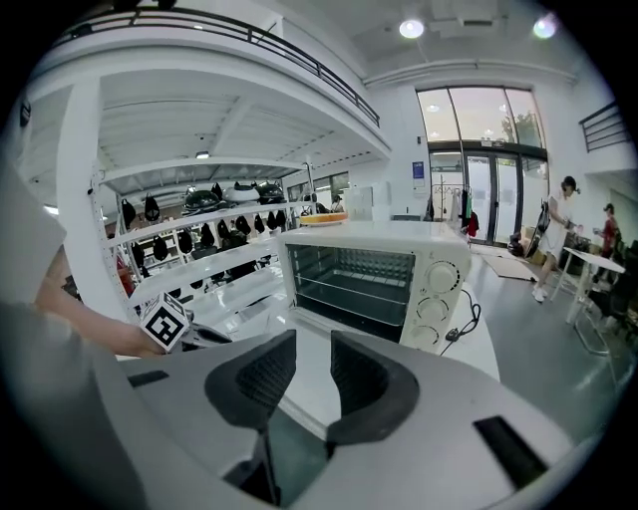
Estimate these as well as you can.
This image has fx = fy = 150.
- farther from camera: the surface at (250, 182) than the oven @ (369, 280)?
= yes
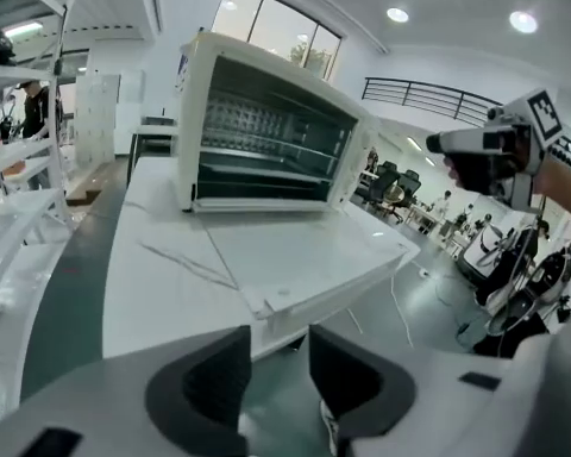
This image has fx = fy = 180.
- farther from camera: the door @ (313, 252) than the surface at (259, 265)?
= yes
